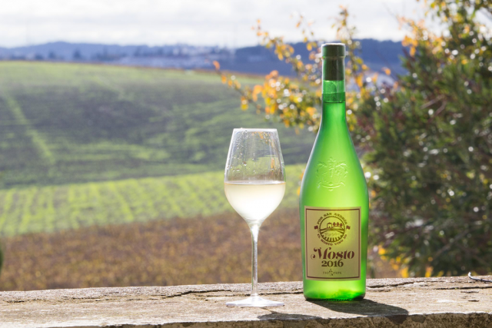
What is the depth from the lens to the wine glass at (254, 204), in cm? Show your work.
Opposite edges: (254, 129), (254, 307)
Real size parallel to the image plane ≈ 21.7 cm
Apparent size = 307 − 129 = 178 px
Focal length ≈ 1430 px
Depth = focal length × real size / apparent size = 1430 × 21.7 / 178 = 174.3 cm
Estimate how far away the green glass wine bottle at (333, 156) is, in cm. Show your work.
Opposite edges: (334, 42), (333, 300)
Real size parallel to the image plane ≈ 31.5 cm
Apparent size = √((334 − 333)² + (300 − 42)²) = 258 px
Depth = focal length × real size / apparent size = 1430 × 31.5 / 258 = 174.6 cm
